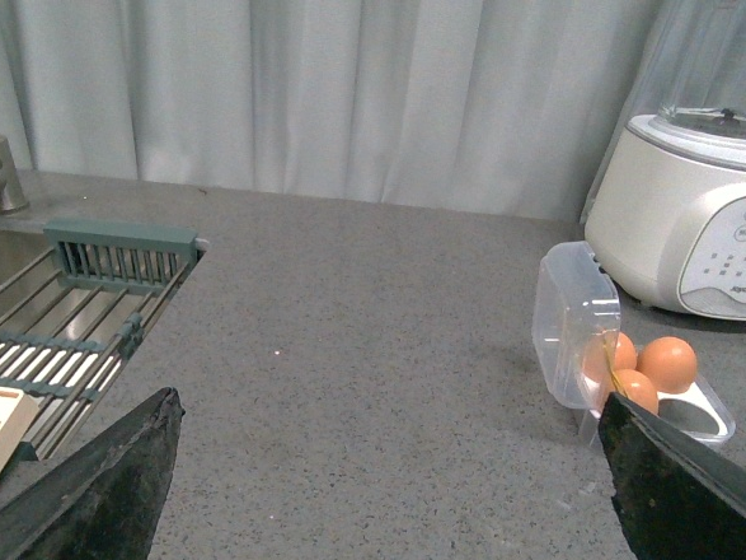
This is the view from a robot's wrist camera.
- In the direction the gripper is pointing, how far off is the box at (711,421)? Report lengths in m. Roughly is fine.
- Roughly 0.20 m
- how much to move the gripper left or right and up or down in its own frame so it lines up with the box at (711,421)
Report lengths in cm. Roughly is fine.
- Right by 26 cm and down by 18 cm
